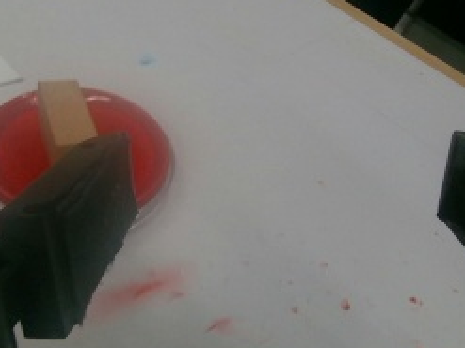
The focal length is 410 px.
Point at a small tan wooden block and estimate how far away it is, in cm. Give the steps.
Location: (66, 119)
Edge pixels: (42, 123), (86, 109)
Size in the image = √((86 - 42)² + (123 - 109)²) = 46 px
Physical size ≈ 1.6 cm
Distance = focal length · physical size / size in the image = 410 · 1.6 / 46 = 14.3 cm
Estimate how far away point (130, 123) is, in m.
0.192
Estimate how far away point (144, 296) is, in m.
0.152
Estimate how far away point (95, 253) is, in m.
0.076
